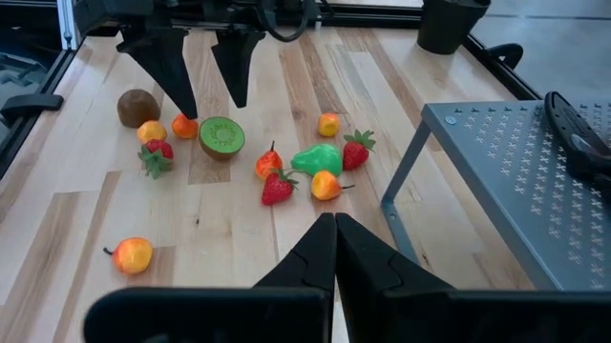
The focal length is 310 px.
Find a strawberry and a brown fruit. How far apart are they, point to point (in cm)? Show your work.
Strawberry: pixel (359, 144), depth ≈ 37.7 cm
Brown fruit: pixel (138, 110), depth ≈ 37.9 cm
Offset across the image ≈ 27.4 cm
Depth offset = 37.9 − 37.7 = 0.2 cm
Total distance = √(offset across the image² + depth offset²) = √(27.4² + 0.2²) = 27.4 cm
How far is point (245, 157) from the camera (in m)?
0.377
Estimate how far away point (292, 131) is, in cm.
41.8
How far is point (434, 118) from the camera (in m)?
0.243
